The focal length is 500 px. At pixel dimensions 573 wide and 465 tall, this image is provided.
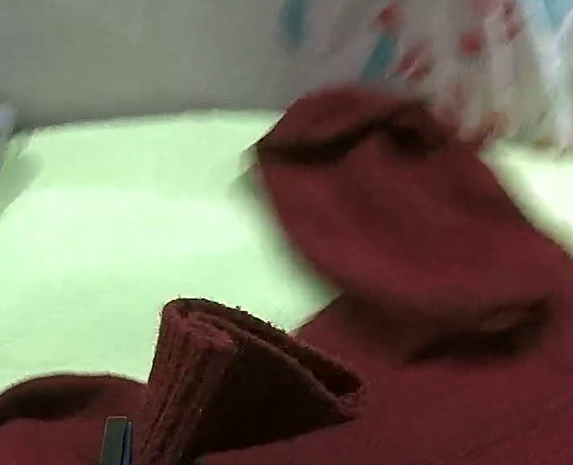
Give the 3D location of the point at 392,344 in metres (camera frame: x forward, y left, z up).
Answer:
(0.294, -0.066, -0.064)

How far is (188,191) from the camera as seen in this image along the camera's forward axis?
1.191ft

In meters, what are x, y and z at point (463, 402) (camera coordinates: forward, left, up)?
(0.274, -0.109, -0.093)

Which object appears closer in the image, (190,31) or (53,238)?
(53,238)

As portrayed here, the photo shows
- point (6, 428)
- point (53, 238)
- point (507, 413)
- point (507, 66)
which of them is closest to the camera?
point (6, 428)

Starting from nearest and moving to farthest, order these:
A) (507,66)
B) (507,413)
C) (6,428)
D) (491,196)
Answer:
1. (6,428)
2. (507,413)
3. (491,196)
4. (507,66)

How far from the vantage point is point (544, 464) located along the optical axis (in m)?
0.249

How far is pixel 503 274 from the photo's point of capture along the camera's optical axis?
33.6 centimetres

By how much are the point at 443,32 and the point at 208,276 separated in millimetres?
327

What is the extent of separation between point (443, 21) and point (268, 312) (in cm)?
32.7

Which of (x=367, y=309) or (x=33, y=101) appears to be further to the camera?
(x=33, y=101)

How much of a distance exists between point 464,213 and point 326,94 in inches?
5.70

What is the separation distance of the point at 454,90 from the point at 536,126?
12.5cm

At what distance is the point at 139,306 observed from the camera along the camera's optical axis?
287 mm

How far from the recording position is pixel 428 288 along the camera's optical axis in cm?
29.7

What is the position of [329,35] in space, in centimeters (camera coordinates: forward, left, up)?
(42.4, -4.7, 17.3)

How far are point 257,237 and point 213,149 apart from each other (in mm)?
98

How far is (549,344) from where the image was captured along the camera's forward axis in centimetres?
32.4

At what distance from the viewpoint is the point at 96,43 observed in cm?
37.5

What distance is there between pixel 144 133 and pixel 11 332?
0.207m

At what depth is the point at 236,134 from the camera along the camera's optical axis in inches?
16.39

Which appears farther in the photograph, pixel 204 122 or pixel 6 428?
pixel 204 122

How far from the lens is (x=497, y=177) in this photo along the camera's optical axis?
411mm
